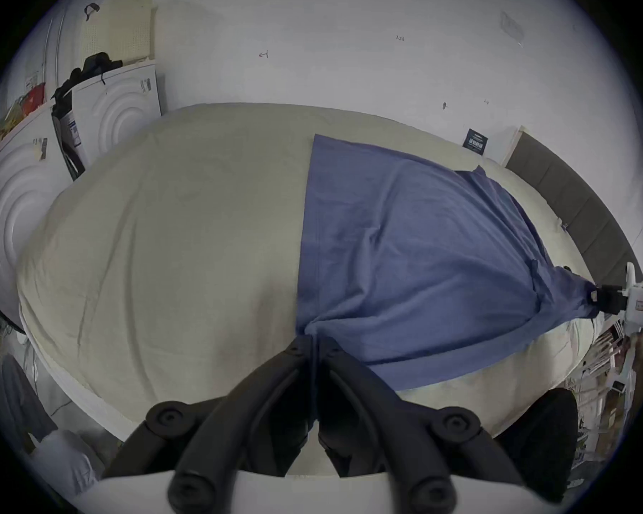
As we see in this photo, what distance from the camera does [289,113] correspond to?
621mm

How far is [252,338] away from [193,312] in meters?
0.063

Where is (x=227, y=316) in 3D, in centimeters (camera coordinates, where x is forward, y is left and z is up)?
(16.8, 8.6, -5.5)

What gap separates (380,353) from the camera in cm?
16.6

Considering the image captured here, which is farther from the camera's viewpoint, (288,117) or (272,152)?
(288,117)

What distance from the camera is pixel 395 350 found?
0.170m

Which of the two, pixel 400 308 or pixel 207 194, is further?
pixel 207 194

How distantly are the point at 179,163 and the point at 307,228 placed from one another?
1.027ft

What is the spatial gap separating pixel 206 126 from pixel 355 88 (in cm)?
74.6

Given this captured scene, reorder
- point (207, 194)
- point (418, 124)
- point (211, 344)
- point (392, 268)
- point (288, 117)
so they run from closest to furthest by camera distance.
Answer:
point (211, 344)
point (392, 268)
point (207, 194)
point (288, 117)
point (418, 124)

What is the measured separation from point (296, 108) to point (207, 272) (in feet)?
2.884

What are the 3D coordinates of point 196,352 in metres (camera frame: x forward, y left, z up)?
(0.142, 0.109, -0.085)

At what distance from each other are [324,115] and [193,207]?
2.147ft

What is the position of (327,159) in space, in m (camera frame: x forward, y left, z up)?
(0.349, -0.011, 0.183)

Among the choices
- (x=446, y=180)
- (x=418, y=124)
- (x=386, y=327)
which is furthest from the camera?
(x=418, y=124)

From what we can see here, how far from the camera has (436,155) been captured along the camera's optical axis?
1.772 feet

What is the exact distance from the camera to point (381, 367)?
159 mm

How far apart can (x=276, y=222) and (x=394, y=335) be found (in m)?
0.185

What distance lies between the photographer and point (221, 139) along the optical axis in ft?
1.280

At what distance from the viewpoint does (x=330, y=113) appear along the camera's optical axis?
0.714m

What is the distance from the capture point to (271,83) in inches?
29.42

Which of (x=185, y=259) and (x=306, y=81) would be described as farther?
(x=306, y=81)

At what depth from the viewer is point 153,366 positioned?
0.122m
